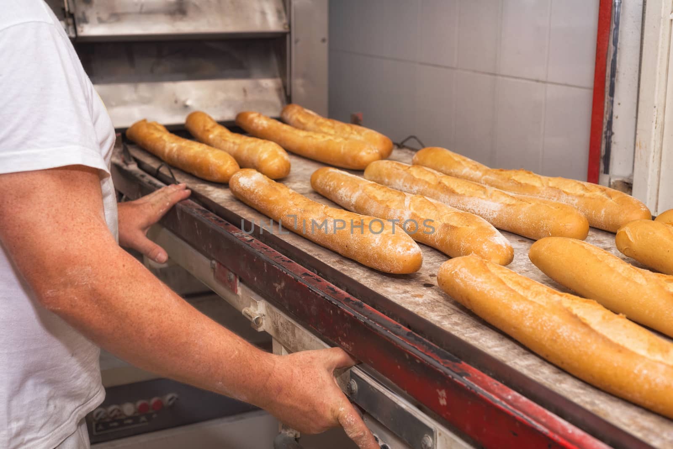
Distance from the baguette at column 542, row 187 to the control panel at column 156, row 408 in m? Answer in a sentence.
Measured point to point, the control panel at column 156, row 408 and the baguette at column 542, row 187 are 0.93 metres apart.

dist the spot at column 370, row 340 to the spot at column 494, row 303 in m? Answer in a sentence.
The real-world distance between the spot at column 370, row 340 and the spot at column 494, row 303 is approximately 0.17 metres.

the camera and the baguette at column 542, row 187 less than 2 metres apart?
yes

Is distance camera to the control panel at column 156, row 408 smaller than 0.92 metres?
no

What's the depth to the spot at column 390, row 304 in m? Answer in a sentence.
From the viewpoint of this photo, the spot at column 390, row 304 is 1.29 metres away.

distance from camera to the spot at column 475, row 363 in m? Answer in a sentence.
The spot at column 475, row 363 is at a depth of 1.20 metres.

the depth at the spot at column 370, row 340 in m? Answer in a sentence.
The distance from the camera to the spot at column 370, row 340 is 1.25 metres.

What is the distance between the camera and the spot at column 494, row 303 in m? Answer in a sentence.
Looking through the camera, the spot at column 494, row 303 is about 1.24 metres away.

